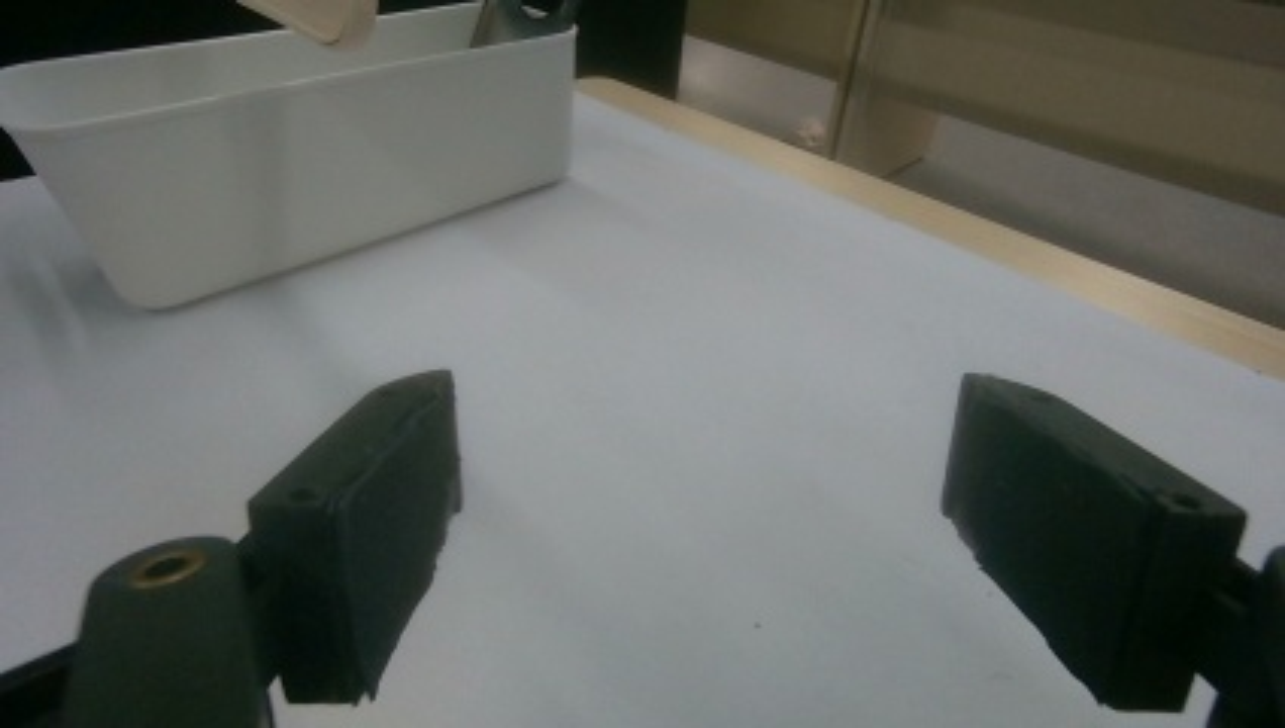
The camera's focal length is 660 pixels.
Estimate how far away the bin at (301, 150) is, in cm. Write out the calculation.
Physical size ≈ 25.3 cm
Opposite edges: (50, 191), (567, 121)
Size in the image = √((567 - 50)² + (191 - 121)²) = 522 px
Depth = focal length · physical size / size in the image = 660 · 25.3 / 522 = 32.0 cm
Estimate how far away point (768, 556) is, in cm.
22.6
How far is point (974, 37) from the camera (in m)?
1.456
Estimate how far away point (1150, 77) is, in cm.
126.3
